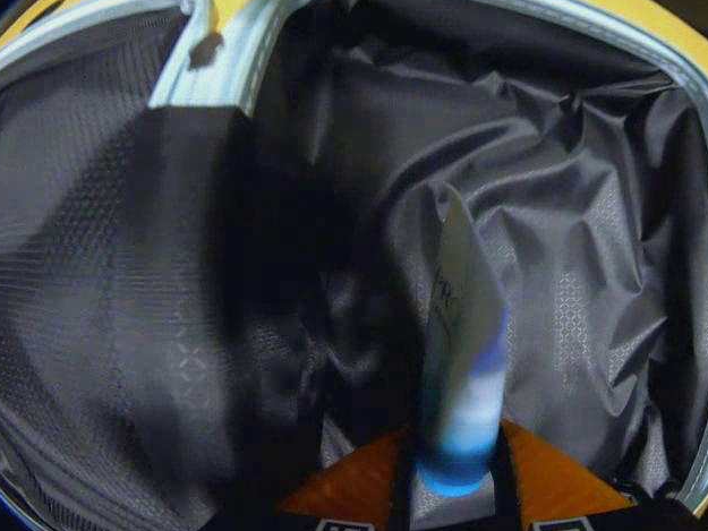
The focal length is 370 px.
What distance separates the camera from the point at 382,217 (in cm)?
15.3

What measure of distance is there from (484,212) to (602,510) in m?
0.142

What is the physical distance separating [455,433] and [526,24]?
195mm

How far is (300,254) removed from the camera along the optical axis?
0.438 ft

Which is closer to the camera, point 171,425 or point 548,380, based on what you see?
point 171,425

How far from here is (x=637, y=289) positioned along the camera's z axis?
145mm

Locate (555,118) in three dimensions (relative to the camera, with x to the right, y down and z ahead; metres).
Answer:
(0.104, -0.095, 0.159)

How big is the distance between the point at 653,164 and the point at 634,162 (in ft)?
0.037

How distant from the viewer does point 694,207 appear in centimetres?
11.8

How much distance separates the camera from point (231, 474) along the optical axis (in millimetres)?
81

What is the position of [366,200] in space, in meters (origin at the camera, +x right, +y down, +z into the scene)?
(0.004, -0.031, 0.151)

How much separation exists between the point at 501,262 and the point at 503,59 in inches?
4.70

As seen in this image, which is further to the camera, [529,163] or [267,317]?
[529,163]

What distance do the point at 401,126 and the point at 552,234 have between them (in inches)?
3.68

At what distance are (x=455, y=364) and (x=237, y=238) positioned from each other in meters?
0.072

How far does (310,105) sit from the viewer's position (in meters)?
0.141

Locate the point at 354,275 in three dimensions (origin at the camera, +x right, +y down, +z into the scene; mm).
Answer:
(0, 5, 152)

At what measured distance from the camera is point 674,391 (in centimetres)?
12.1

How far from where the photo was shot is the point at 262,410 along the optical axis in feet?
0.325

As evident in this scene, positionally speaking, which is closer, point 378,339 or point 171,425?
point 171,425

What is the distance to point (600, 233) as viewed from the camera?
14.9 cm
